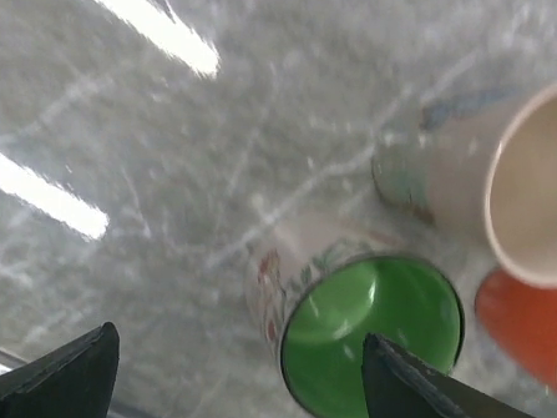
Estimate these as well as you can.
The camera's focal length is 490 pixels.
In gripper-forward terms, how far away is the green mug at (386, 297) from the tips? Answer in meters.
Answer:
roughly 0.123 m
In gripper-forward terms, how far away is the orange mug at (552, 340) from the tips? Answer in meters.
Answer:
roughly 0.084 m
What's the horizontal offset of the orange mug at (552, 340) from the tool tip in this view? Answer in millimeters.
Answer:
right 187 mm
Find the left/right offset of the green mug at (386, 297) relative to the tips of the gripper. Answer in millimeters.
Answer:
right 92 mm
